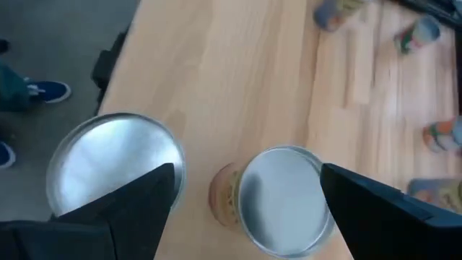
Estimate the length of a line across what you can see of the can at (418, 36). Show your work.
True span: about 5.3 cm
Edge pixels: (411, 25), (423, 45)
Span in pixels = sqrt((423 - 411)^2 + (45 - 25)^2) = 23 px
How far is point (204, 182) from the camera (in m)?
0.219
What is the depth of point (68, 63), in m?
1.154
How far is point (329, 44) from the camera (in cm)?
50.0
